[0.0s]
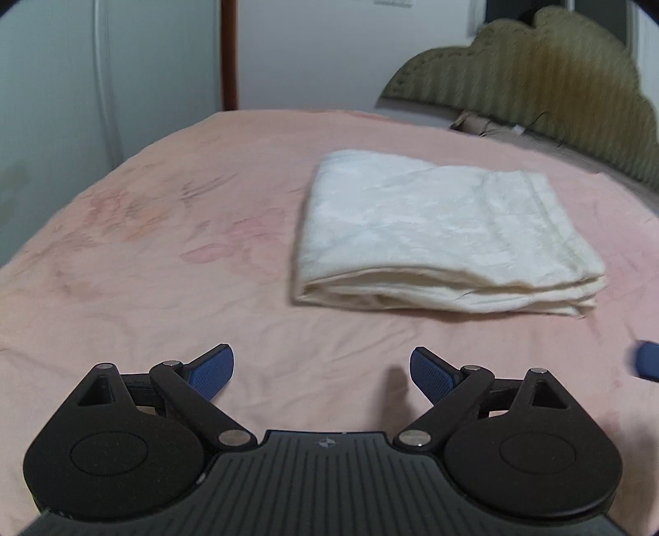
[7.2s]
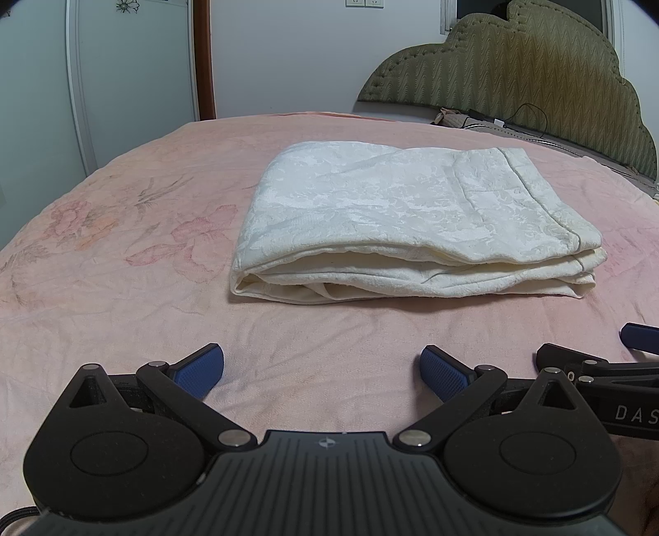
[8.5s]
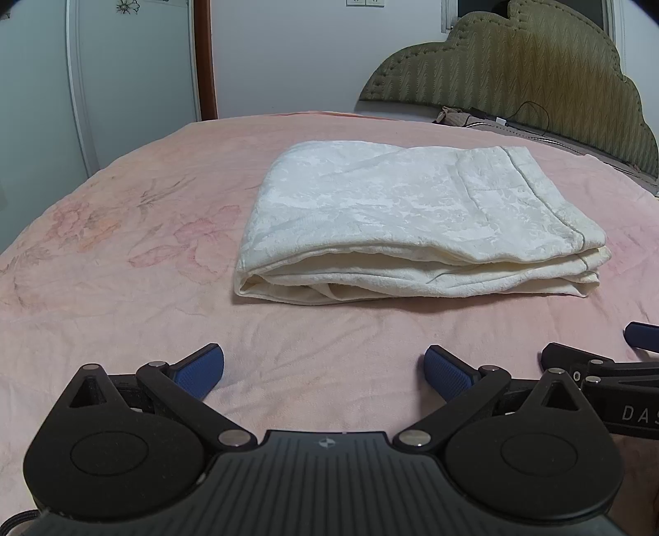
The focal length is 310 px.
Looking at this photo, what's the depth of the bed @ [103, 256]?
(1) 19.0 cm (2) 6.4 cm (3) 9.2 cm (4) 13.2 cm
1

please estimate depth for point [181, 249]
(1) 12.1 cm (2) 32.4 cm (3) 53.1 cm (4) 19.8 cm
4

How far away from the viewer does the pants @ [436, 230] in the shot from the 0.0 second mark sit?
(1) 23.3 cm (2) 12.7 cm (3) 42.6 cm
1

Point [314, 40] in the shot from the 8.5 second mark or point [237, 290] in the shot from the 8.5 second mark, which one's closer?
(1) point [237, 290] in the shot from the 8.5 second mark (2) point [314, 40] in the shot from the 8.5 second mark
1

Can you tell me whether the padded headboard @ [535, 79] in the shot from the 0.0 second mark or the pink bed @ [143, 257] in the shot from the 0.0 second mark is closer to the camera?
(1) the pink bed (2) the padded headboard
1

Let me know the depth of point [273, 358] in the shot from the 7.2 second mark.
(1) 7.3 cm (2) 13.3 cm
2

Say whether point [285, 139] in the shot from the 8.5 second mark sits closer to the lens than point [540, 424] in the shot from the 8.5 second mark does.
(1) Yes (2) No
2

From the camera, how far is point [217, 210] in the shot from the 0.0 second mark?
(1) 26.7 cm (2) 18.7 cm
1

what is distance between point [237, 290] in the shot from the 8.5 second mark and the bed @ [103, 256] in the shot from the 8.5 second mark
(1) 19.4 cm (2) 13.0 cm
2

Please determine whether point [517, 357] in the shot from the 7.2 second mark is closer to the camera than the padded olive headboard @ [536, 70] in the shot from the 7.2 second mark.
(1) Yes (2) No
1

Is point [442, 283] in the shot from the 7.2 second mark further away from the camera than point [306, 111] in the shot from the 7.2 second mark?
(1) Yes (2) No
2

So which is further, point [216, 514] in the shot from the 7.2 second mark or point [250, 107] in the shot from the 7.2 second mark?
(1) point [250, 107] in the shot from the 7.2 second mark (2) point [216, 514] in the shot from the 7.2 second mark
1

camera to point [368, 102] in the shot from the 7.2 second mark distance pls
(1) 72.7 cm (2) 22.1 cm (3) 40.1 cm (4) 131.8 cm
4

